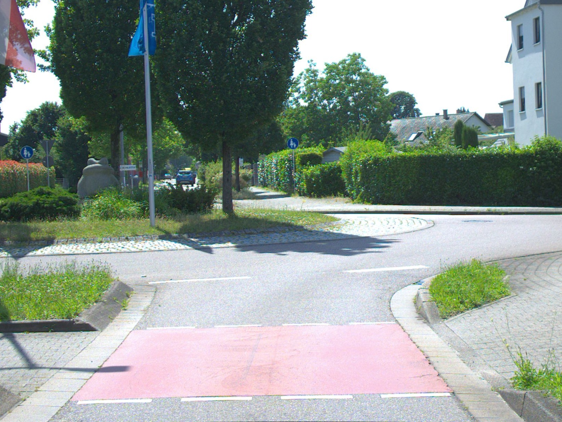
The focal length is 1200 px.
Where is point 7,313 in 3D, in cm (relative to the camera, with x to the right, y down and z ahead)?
(-289, 108, 1278)

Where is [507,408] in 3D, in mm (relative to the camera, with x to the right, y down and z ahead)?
(1532, 1326, 8127)

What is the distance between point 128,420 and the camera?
782 cm

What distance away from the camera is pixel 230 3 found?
2731cm

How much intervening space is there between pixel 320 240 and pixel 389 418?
16589mm

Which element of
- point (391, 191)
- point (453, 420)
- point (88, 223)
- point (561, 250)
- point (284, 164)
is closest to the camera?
point (453, 420)

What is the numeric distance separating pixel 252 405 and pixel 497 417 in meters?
1.67

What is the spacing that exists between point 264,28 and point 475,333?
16526 millimetres

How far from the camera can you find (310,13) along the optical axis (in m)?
27.7

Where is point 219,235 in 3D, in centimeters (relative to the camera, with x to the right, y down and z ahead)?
(-129, 52, 2535)

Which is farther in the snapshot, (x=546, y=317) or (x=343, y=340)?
(x=546, y=317)

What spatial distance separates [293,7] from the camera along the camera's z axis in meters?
27.4

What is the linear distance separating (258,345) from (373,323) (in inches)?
72.0

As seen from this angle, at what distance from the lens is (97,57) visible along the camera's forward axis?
33911mm

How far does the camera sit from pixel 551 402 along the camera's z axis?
7.46 metres

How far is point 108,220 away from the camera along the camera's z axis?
2733 centimetres

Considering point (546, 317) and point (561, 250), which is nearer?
point (546, 317)

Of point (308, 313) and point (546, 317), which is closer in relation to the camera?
point (546, 317)

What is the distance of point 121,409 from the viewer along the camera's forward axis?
8172mm

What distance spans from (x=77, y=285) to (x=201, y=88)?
1437cm

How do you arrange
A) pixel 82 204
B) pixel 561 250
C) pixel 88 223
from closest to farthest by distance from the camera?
pixel 561 250 → pixel 88 223 → pixel 82 204

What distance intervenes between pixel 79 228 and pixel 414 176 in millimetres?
22649

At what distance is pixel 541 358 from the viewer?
1006 centimetres
